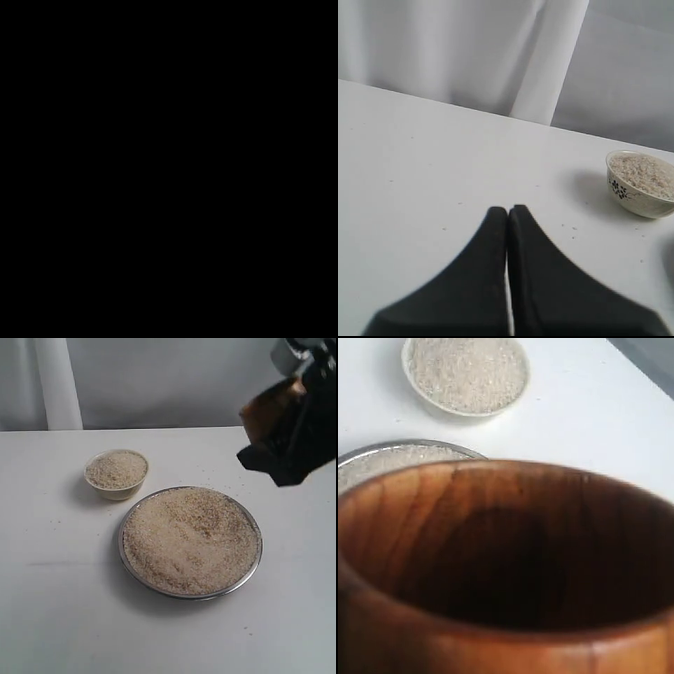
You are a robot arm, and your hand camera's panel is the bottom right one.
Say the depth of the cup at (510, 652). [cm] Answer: 5.7 cm, roughly.
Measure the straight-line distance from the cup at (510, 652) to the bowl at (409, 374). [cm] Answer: About 39.4 cm apart.
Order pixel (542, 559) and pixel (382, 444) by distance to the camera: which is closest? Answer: Pixel (542, 559) is nearer.
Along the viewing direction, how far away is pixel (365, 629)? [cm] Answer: Looks like 6.2 cm.
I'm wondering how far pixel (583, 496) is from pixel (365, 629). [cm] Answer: The distance is about 7.1 cm.
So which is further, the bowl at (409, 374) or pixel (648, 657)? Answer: It's the bowl at (409, 374).
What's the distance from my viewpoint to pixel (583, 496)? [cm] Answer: The depth is 11.8 cm.
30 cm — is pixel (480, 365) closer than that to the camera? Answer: No.
